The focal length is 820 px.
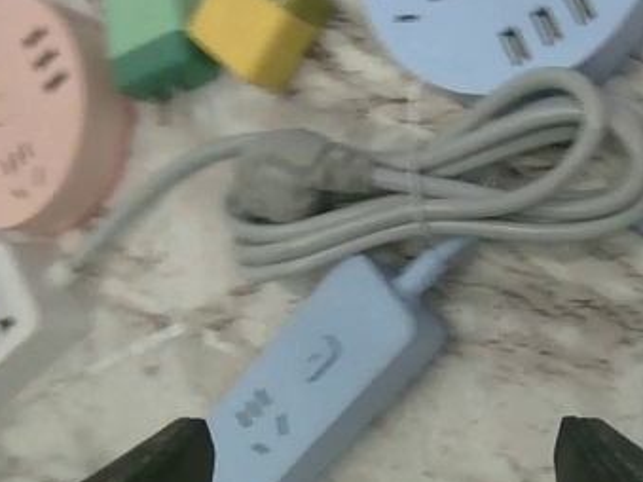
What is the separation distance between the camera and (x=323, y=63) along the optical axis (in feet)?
1.136

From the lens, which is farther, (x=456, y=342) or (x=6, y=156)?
(x=6, y=156)

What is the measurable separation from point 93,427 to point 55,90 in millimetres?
155

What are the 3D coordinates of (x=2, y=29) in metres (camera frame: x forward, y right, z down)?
(0.399, -0.140, -0.093)

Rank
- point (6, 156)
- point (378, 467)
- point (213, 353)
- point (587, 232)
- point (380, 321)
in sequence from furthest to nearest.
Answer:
point (6, 156), point (213, 353), point (378, 467), point (380, 321), point (587, 232)

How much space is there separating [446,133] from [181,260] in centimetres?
14.7

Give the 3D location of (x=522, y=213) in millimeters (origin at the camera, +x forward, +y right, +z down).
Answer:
(272, 68, -9)

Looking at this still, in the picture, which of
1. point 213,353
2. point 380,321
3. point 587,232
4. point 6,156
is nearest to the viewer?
point 587,232

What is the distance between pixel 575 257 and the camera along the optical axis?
0.287 m

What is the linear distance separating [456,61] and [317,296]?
98mm

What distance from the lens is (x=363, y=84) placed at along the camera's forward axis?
33.6cm

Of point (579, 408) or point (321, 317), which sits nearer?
point (579, 408)

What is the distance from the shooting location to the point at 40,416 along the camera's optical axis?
41.9 cm

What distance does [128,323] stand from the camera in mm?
393

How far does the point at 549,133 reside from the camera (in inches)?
10.56

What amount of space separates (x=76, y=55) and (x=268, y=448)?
18.8 centimetres

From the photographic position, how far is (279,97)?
356 millimetres

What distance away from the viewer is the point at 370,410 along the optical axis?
30.5 centimetres

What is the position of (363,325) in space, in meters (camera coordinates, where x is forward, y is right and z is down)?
(0.295, 0.016, 0.031)

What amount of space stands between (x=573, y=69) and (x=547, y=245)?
6.8 centimetres

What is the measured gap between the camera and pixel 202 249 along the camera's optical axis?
0.373 m

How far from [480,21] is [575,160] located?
64mm

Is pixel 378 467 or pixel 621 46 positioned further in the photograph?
pixel 378 467
